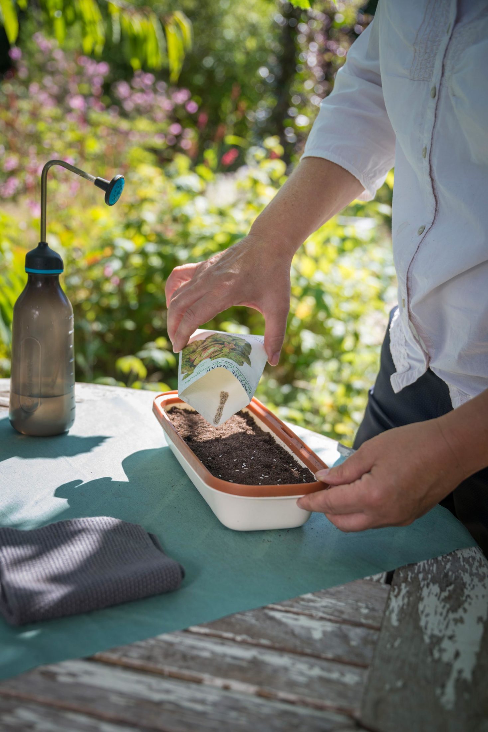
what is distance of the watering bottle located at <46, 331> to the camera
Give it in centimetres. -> 95.1
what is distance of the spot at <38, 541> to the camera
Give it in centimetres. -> 75.5
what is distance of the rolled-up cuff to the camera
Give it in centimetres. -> 103.3
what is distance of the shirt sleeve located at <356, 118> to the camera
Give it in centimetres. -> 103.3
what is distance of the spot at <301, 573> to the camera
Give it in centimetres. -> 77.2
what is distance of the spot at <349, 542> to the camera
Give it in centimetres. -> 82.9
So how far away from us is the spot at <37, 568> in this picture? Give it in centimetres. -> 72.1
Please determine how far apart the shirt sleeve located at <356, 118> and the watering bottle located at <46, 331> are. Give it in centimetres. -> 45.1
